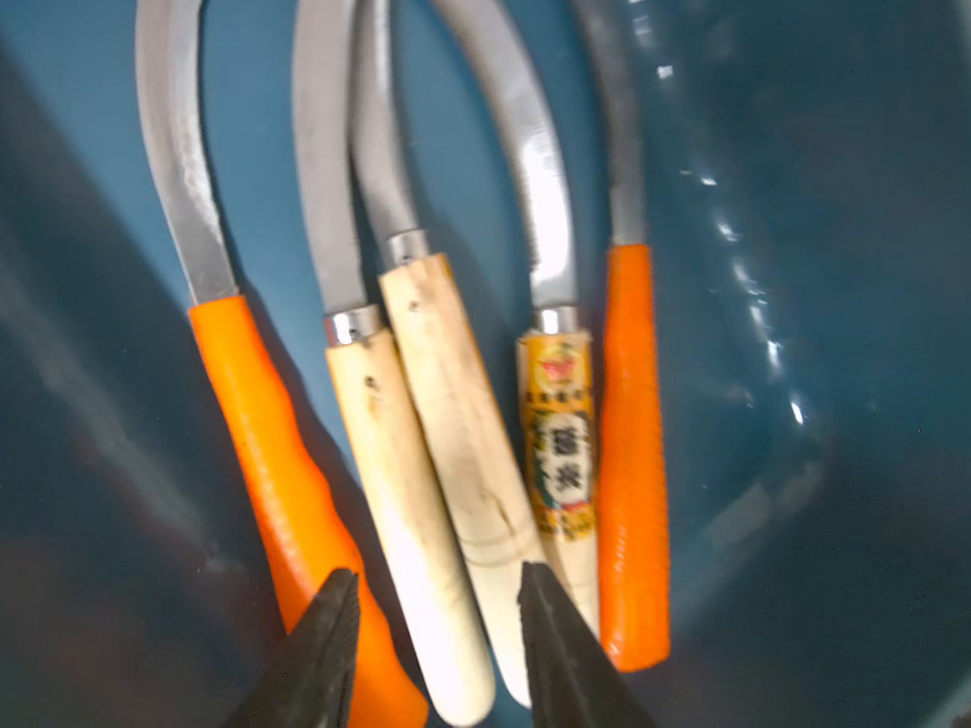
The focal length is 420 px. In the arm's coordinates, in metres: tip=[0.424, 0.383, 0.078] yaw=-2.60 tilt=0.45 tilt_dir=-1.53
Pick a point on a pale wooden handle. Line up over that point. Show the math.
Pale wooden handle: pixel (442, 361)
Going straight down, the gripper lands at: (417, 521)
Error right in the image ≈ 0.006 m
Error up in the image ≈ 0.045 m
Image right, in the arm's axes = (cos(yaw), sin(yaw)) = (cos(-2.60), sin(-2.60)) = (-0.857, -0.516)
Image up, in the arm's axes = (-sin(yaw), cos(yaw)) = (0.516, -0.857)
Move = error right · image right + error up · image up = 0.006 · (-0.857, -0.516) + 0.045 · (0.516, -0.857) = (0.018, -0.042) m
New position = tip + move = (0.424, 0.383) + (0.018, -0.042) = (0.442, 0.341) m
Distance to move = √(0.018² + (-0.042)²) = 0.046 m
Lined up already (within 0.02 m)? 0.046 ≥ 0.02, so no
